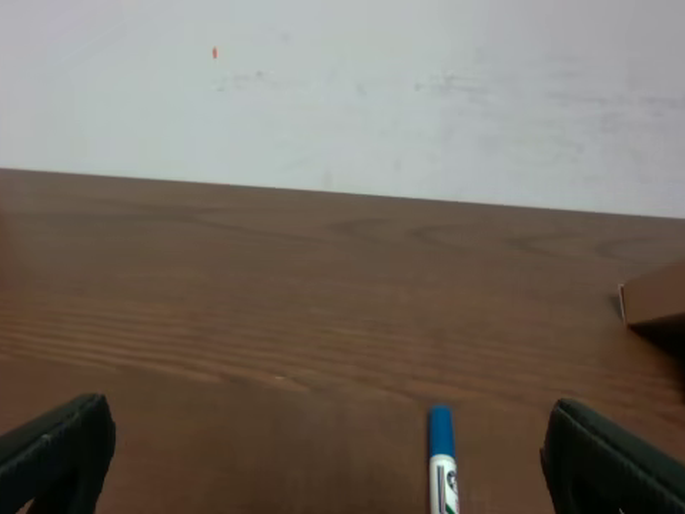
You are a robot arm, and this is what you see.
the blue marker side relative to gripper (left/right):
right
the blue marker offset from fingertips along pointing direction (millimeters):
109
